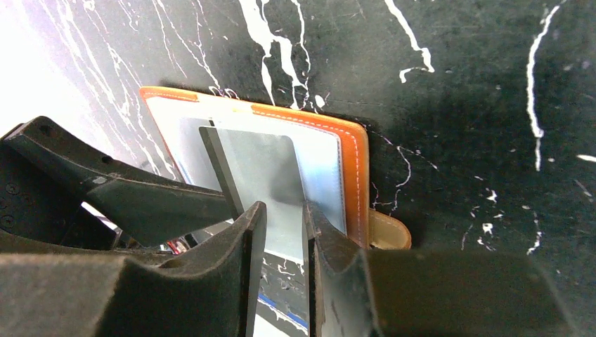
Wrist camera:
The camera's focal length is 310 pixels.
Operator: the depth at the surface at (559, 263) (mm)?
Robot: about 92 mm
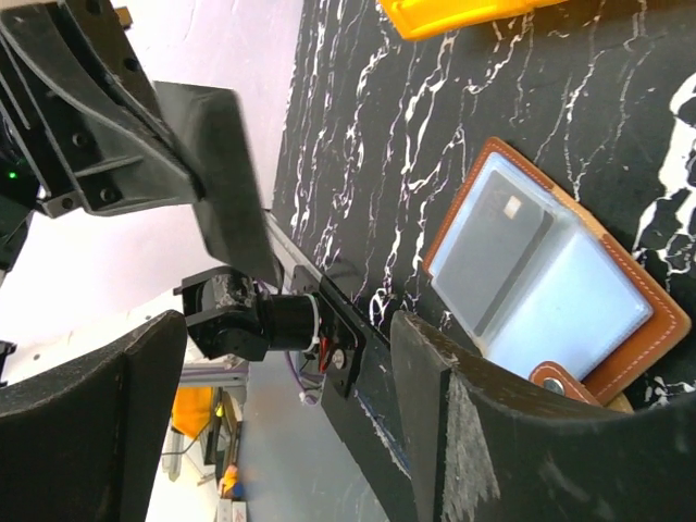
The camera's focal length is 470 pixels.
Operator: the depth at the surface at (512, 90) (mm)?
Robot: about 289 mm
